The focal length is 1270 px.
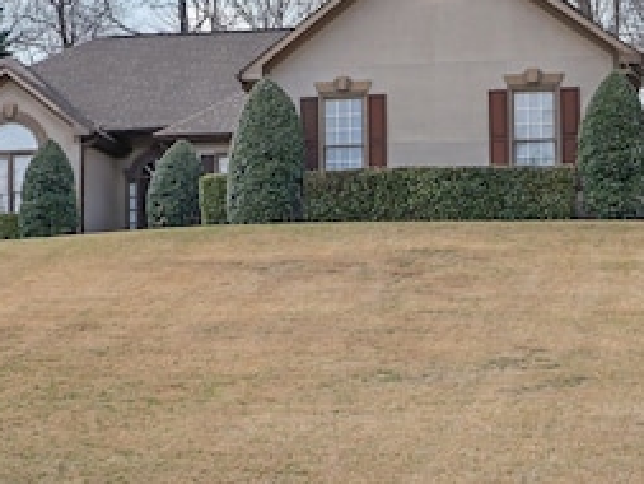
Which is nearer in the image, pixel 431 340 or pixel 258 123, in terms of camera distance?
pixel 431 340

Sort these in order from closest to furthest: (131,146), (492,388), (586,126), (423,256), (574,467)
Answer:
(574,467) → (492,388) → (423,256) → (586,126) → (131,146)

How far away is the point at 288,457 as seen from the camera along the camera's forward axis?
961 cm

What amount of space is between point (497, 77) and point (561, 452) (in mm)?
15822

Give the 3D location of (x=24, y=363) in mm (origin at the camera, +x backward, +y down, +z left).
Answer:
(-13080, 1257, 3097)

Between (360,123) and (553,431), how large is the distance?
1528 centimetres

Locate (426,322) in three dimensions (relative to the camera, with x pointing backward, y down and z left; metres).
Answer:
(-14.35, 0.91, -1.18)

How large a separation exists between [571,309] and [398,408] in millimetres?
4369

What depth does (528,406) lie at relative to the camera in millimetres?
10917

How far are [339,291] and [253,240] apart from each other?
429 cm

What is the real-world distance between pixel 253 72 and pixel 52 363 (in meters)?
13.1

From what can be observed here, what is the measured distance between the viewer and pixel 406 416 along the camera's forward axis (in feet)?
35.3

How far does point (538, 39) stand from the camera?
24532 mm

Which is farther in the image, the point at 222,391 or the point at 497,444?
the point at 222,391

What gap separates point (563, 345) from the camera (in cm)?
1312

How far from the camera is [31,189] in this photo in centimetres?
2707

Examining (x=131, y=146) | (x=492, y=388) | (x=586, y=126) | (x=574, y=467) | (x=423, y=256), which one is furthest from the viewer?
(x=131, y=146)

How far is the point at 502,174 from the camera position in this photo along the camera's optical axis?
23.4 m

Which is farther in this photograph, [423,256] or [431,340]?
[423,256]

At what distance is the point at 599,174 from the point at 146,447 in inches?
581

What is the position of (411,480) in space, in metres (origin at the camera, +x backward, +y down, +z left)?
(-8.98, 1.69, -0.63)

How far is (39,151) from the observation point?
27.6m

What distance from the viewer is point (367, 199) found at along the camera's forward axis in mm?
23695
